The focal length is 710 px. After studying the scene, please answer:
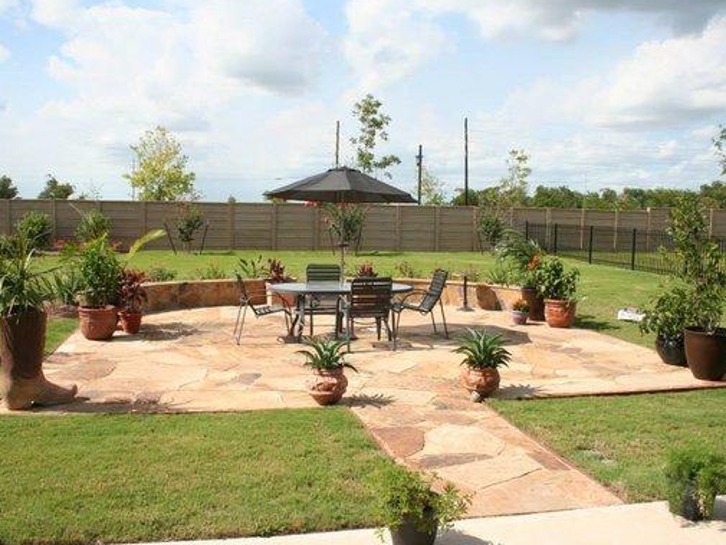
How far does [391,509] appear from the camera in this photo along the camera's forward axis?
314 centimetres

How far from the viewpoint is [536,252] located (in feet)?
35.5

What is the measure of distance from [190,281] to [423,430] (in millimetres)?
7225

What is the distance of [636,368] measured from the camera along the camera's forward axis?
7.17 metres

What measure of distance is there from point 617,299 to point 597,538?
9.02 metres

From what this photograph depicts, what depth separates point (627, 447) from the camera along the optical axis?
4685 millimetres

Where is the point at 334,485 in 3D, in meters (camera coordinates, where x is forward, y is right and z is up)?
(3.92, -0.16, -1.18)

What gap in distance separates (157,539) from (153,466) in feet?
2.95

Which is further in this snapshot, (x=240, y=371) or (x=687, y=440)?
(x=240, y=371)

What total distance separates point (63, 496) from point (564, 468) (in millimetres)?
2874

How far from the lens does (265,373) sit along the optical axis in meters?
6.77

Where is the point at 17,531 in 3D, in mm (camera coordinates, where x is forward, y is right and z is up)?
(3287, -1614, -1211)

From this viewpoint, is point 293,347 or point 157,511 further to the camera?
point 293,347

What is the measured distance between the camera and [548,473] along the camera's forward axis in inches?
167

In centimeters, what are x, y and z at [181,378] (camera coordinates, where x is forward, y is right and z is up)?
(645, -166, -97)

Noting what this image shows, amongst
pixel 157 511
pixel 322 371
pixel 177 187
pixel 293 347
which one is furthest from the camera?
pixel 177 187

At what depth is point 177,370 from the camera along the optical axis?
679 cm

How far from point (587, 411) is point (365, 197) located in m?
4.47

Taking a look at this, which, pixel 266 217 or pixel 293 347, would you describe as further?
pixel 266 217

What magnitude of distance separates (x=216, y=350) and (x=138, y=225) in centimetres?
1587

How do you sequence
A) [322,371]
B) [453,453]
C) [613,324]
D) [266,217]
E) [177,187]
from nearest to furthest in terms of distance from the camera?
[453,453], [322,371], [613,324], [266,217], [177,187]

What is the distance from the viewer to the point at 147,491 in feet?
12.4

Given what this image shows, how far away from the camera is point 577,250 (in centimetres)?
2337
